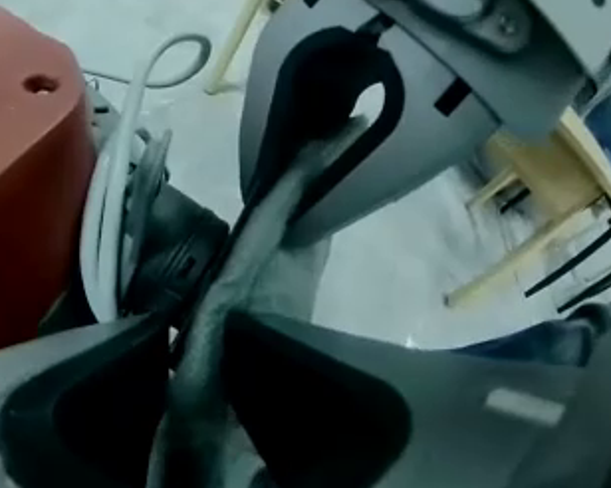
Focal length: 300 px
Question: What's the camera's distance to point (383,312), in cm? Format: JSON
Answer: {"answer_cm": 70.2}

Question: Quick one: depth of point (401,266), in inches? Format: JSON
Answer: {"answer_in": 31.1}

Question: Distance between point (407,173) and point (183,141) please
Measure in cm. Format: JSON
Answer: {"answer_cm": 61.6}

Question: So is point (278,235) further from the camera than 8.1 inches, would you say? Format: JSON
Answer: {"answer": false}

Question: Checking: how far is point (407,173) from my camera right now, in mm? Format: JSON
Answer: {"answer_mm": 108}

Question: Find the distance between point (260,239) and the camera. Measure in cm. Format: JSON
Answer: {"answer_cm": 12.7}

